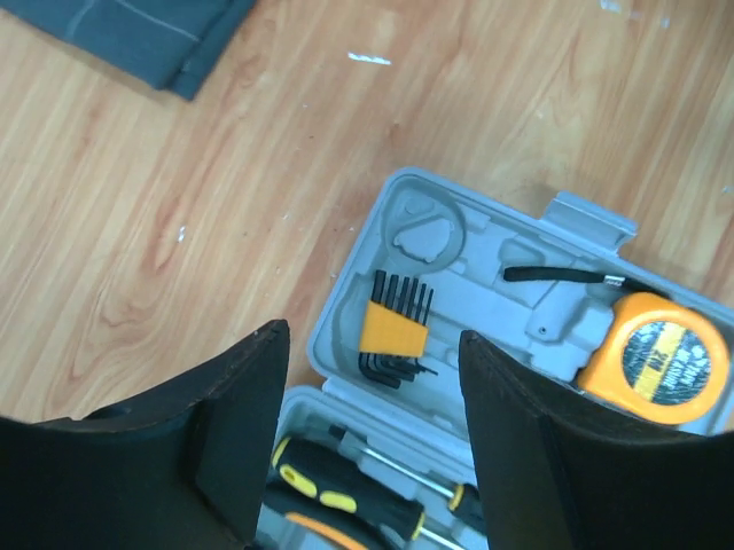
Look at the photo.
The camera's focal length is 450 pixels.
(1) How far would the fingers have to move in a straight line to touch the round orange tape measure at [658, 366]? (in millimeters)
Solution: 156 mm.
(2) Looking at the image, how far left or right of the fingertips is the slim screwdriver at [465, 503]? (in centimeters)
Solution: Right 4.7 cm.
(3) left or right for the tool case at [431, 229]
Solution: Right.
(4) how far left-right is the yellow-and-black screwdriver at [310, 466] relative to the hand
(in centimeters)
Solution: Left 3.2 cm.
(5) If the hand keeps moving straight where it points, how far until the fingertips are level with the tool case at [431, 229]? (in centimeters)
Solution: 9.8 cm.
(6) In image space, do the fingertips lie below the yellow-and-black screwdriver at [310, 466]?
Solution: No.
